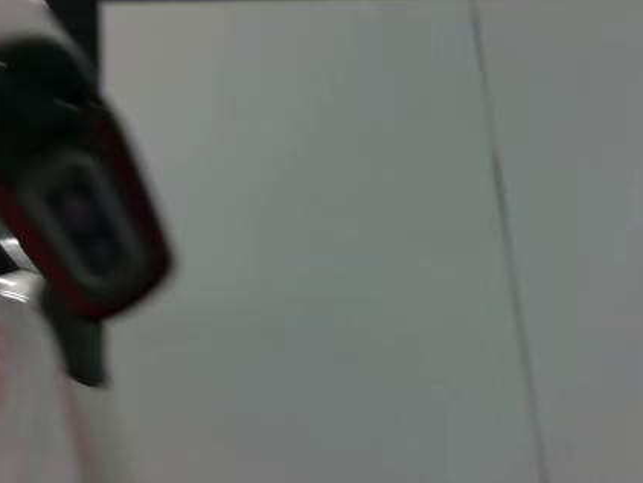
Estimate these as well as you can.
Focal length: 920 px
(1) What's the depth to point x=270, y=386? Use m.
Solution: Maybe 0.821 meters.
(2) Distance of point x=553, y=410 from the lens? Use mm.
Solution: Estimated at 802 millimeters.
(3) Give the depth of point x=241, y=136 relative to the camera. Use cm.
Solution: 91.3 centimeters from the camera.
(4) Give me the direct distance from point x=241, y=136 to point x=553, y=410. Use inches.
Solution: Around 15.6 inches.
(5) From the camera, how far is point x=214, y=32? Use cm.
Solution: Depth: 95.7 centimeters.
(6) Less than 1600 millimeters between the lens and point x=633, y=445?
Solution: Yes
